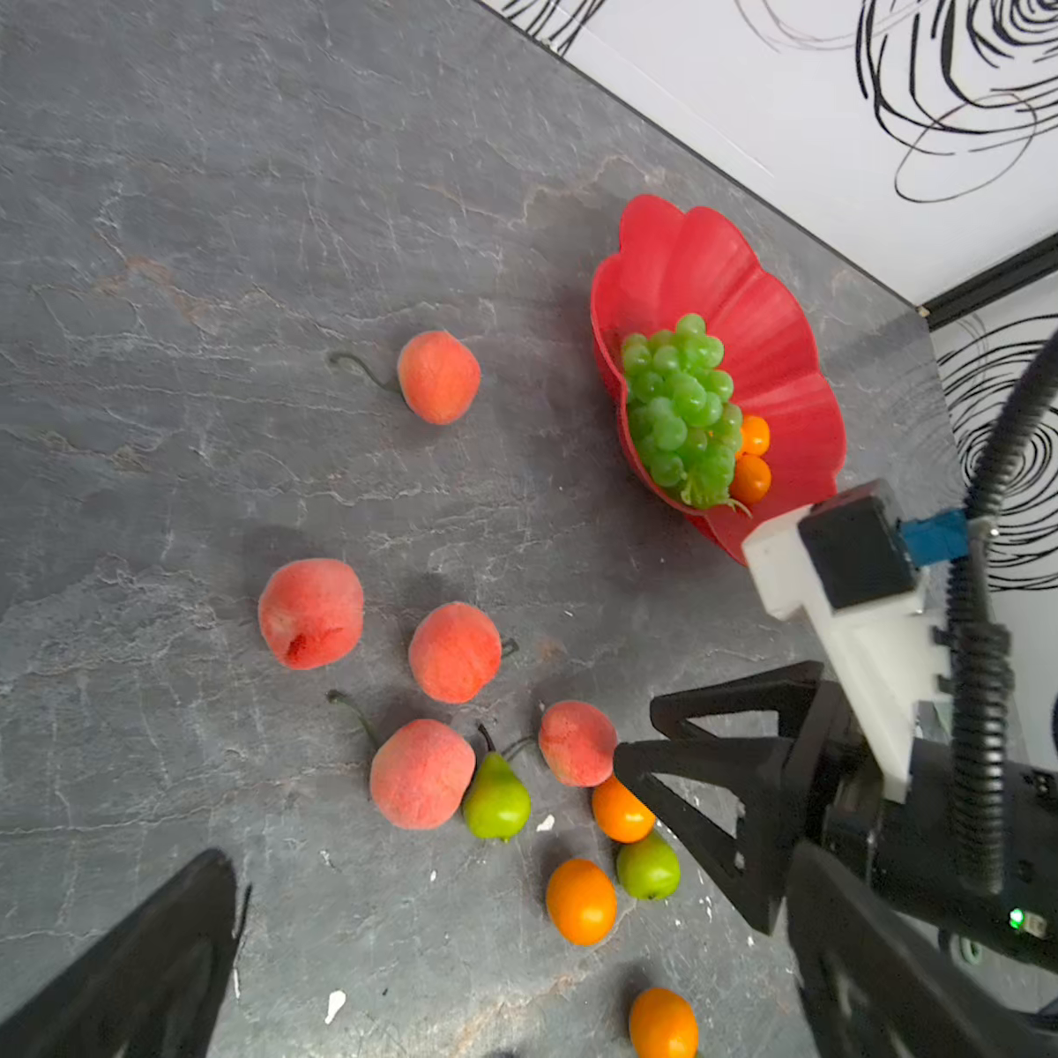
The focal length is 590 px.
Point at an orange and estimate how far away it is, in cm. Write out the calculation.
Position in the image: (582, 890)
Edges: (553, 923), (610, 880)
Size in pixels = sqrt((610 - 553)**2 + (923 - 880)**2) = 71 px
True size ~ 3.2 cm
Depth = focal length * true size / size in pixels = 590 * 3.2 / 71 = 26.6 cm
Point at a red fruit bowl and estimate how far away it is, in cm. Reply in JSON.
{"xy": [688, 266], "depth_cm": 44.6}
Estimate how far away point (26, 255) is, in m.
0.238
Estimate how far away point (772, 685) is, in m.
0.257
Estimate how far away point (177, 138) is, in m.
0.283
